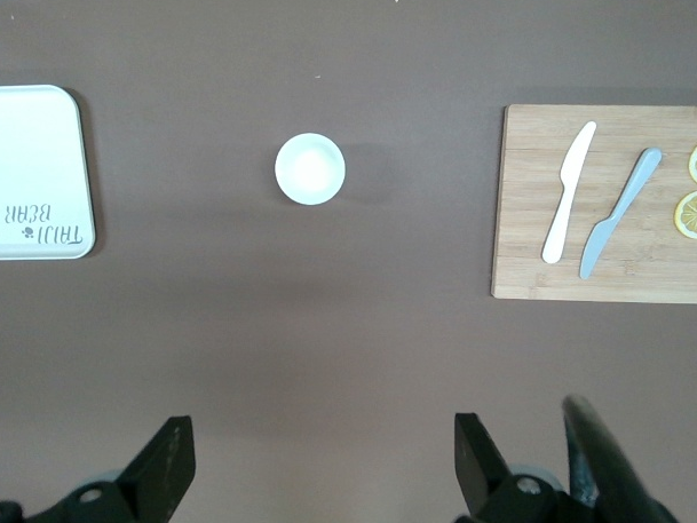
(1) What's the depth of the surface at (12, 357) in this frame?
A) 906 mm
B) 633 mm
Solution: B
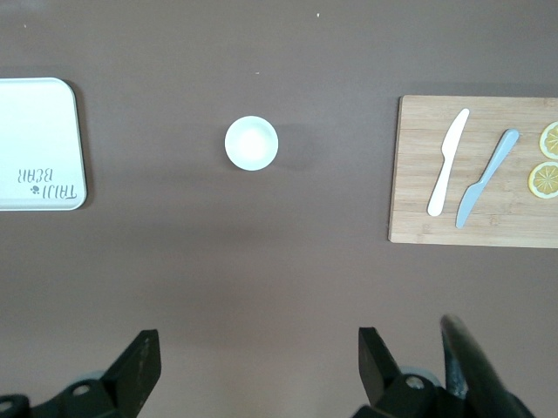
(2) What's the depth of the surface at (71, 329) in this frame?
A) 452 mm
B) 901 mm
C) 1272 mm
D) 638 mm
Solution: D
